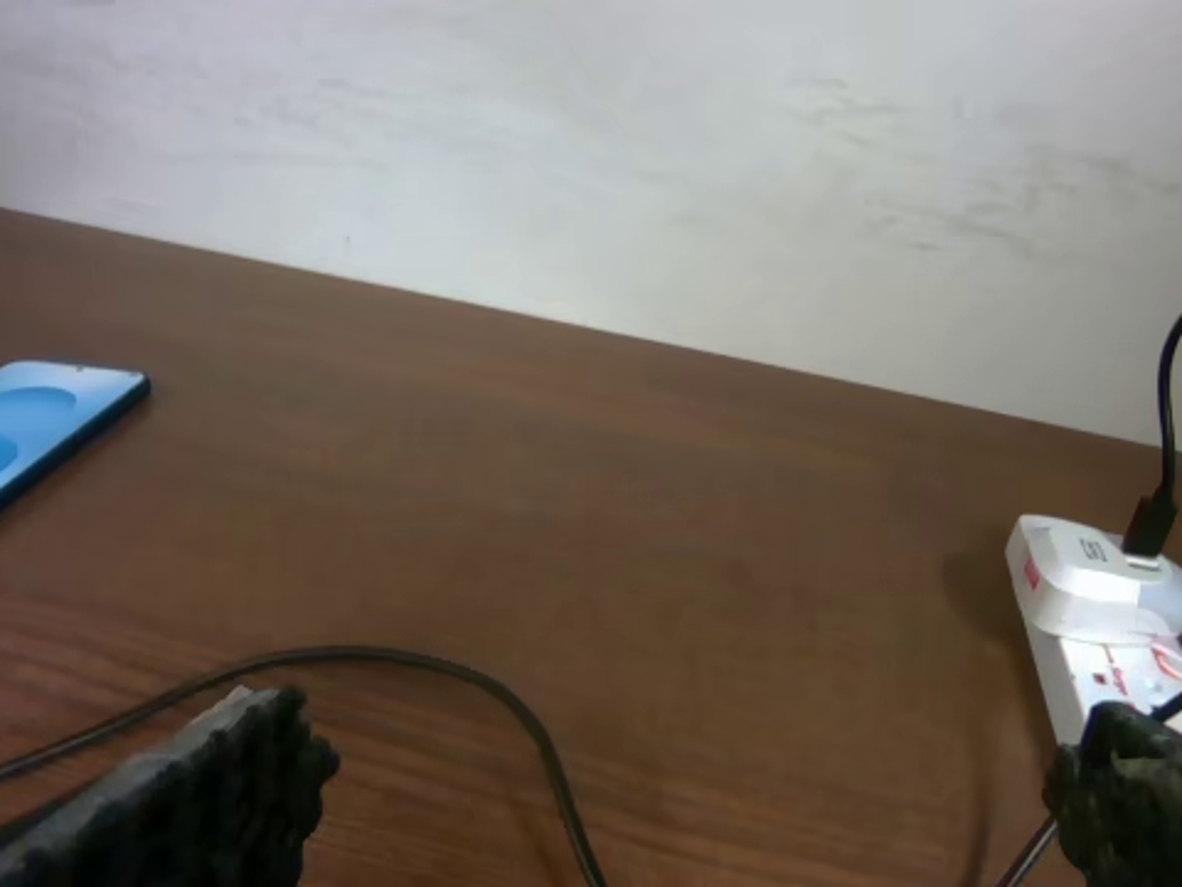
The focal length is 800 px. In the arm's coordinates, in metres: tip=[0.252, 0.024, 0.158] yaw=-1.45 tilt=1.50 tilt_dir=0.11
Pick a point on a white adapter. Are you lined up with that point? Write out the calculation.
White adapter: at (1104, 599)
Going straight down, the gripper lands: below the picture
Error right in the picture ≈ 0.192 m
Error up in the picture ≈ 0.198 m
Picture right, in the arm's axes = (cos(yaw), sin(yaw)) = (cos(-1.45), sin(-1.45)) = (0.121, -0.993)
Picture up, in the arm's axes = (-sin(yaw), cos(yaw)) = (0.993, 0.121)
Move = error right · picture right + error up · picture up = 0.192 · (0.121, -0.993) + 0.198 · (0.993, 0.121) = (0.220, -0.167) m
Goal = tip + move = (0.252, 0.024) + (0.220, -0.167) = (0.472, -0.143) m
Length of the move = √(0.220² + (-0.167)²) = 0.276 m
Lined up (within 0.02 m)? 0.276 ≥ 0.02, so no
